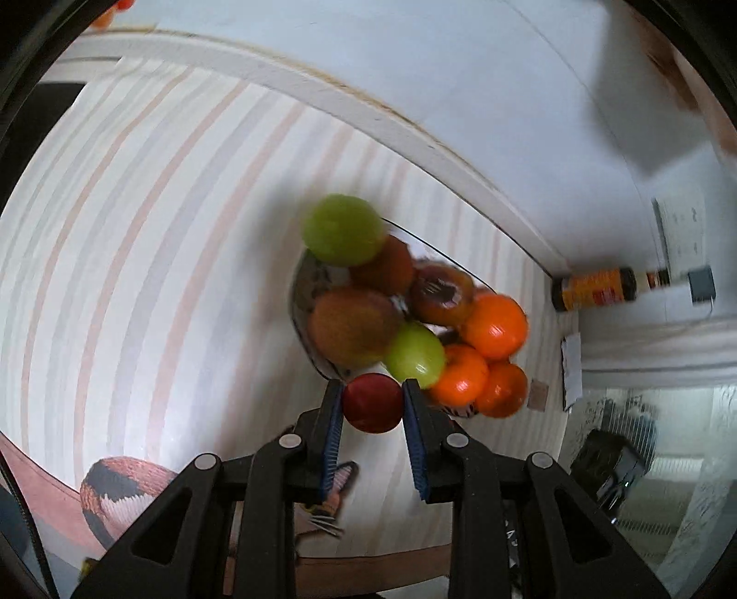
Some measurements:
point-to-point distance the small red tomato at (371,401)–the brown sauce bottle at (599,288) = 18.8 inches
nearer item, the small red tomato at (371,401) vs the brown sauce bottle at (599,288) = The small red tomato
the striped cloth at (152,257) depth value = 6.9 inches
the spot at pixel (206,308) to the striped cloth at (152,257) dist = 2.6 inches
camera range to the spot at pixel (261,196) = 8.9 inches
